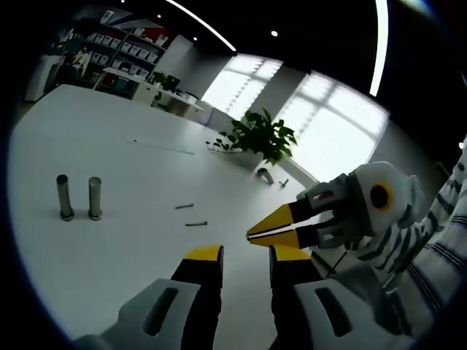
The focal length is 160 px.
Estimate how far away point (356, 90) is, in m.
1.806
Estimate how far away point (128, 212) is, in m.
0.200
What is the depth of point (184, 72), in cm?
407.1
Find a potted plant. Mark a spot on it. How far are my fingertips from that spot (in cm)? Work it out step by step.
Where the fingertips would meet: pixel (248, 250), depth ≈ 11.6 cm
Potted plant: pixel (261, 138), depth ≈ 87.3 cm
Ahead = object depth - fingertip depth = 87.3 - 11.6 = 75.7 cm
Right of the fingertips ≈ 9.8 cm
Down from the fingertips ≈ -29.3 cm
Distance = √(ahead² + right² + down²) = √(75.7² + 9.8² + (-29.3)²) = 81.8 cm
